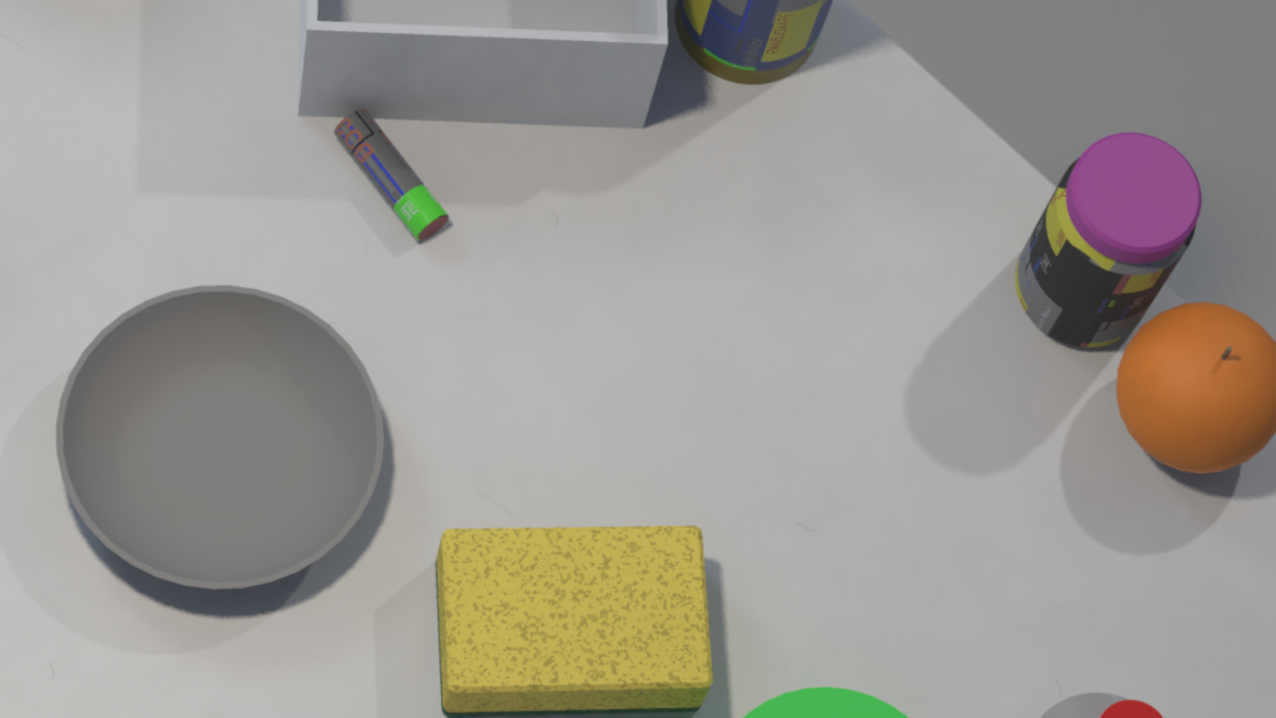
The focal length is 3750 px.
Operator: For the log: distance between the sponge seen at x=572, y=620 and the jar seen at x=1108, y=240? Use a full sentence.
Robot: Taking depth into account, the sponge seen at x=572, y=620 and the jar seen at x=1108, y=240 are 0.29 metres apart.
Operator: how far apart the bowl seen at x=220, y=436 and the surface at x=130, y=487
Use a full sentence.
Robot: Between the bowl seen at x=220, y=436 and the surface at x=130, y=487, the distance is 0.05 metres.
Operator: What is the depth value of the battery seen at x=391, y=174? Tell me briefly.
Robot: The depth of the battery seen at x=391, y=174 is 1.71 metres.
Operator: So how far away from us is the jar seen at x=1108, y=240 in this picture? Use a full sentence.
Robot: From the viewpoint of this photo, the jar seen at x=1108, y=240 is 1.64 metres away.
Operator: Give me the depth of the sponge seen at x=572, y=620. Use a full sentence.
Robot: Relative to the camera, the sponge seen at x=572, y=620 sits at a depth of 1.61 metres.
Operator: Find the distance between the surface at x=921, y=75 and the battery seen at x=391, y=174. Use a full sentence.
Robot: Between the surface at x=921, y=75 and the battery seen at x=391, y=174, the distance is 0.26 metres.
Operator: camera to the surface at x=486, y=84 distance pls
Use a full sentence.
Robot: The photo places the surface at x=486, y=84 at a depth of 1.71 metres.
